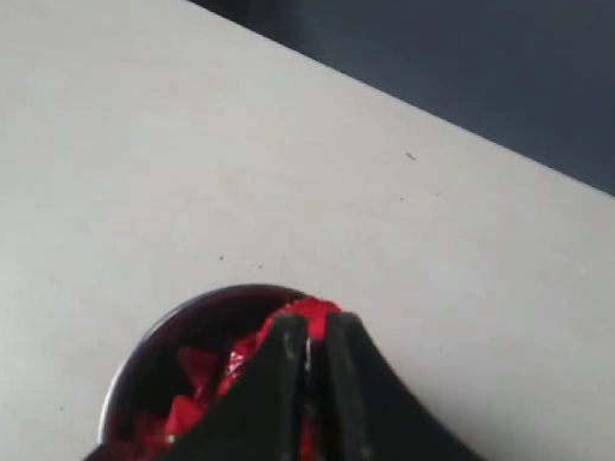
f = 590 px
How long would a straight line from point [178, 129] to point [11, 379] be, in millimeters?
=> 117 mm.
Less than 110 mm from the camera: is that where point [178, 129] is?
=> Nope.
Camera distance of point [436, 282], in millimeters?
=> 228 mm.
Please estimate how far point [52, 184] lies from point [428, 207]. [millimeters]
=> 156 mm.
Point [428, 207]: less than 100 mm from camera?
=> Nope.
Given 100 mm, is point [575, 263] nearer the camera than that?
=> Nope.
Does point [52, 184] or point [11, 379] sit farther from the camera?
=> Point [52, 184].
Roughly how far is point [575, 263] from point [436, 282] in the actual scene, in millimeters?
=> 55 mm.
